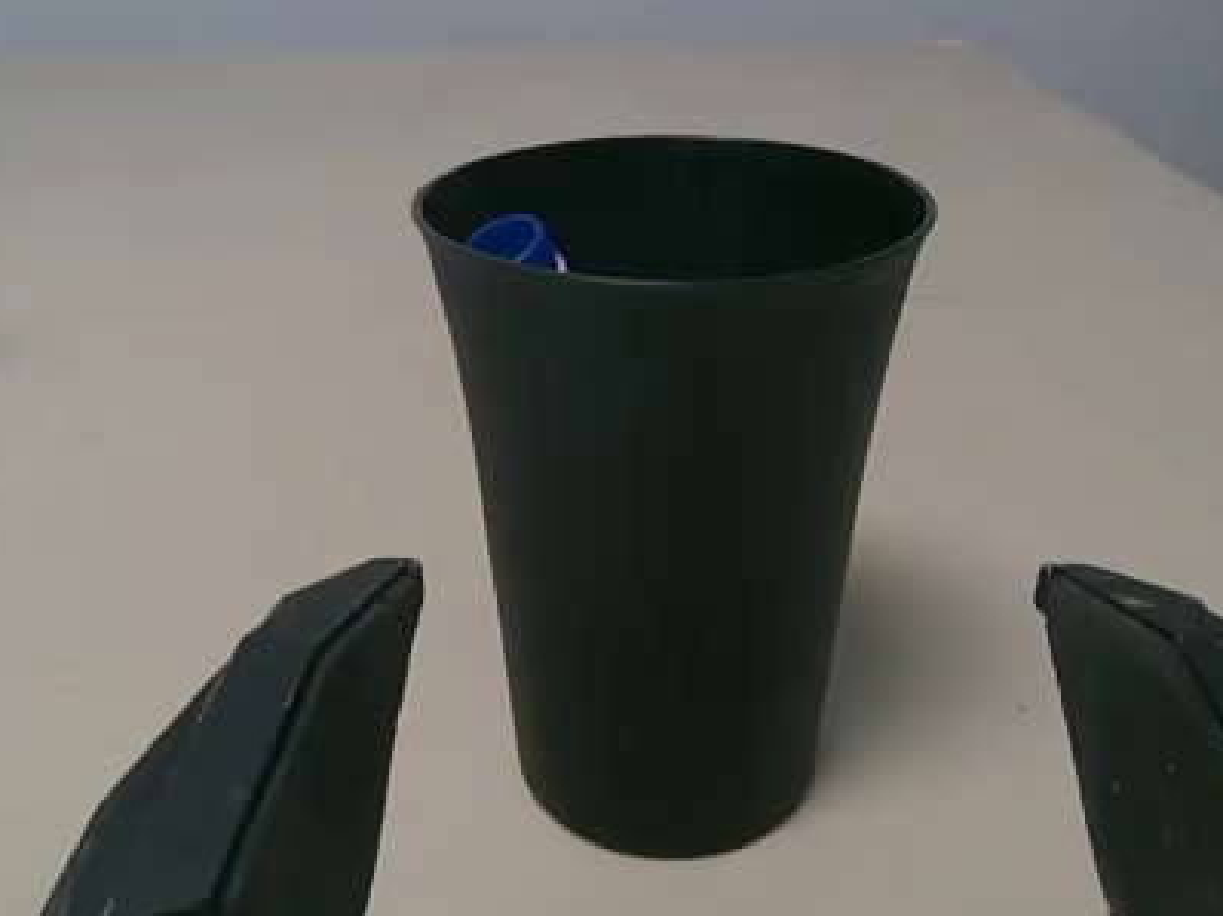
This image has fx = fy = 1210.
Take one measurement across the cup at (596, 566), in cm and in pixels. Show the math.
Real size ≈ 13.3 cm
Endpoints: (543, 808), (691, 137)
Apparent size = √((691 − 543)² + (808 − 137)²) = 687 px
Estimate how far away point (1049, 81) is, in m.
1.429
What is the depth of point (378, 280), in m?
0.514
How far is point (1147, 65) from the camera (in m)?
1.444
